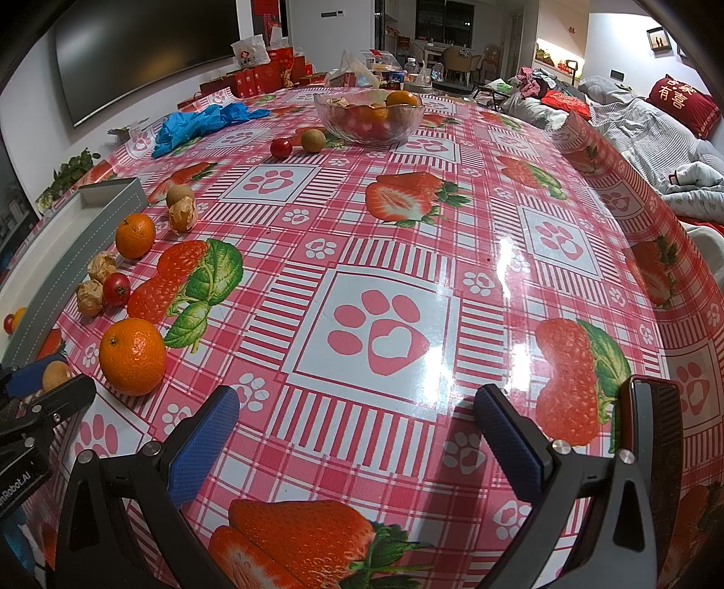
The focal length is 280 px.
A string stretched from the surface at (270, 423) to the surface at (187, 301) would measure 3.6 in.
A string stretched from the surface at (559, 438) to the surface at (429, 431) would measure 2.7 in.
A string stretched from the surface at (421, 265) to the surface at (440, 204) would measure 2.8 in.
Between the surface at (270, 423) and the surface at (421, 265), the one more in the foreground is the surface at (270, 423).
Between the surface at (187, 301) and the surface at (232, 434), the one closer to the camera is the surface at (232, 434).
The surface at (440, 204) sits 7.6 in from the camera.
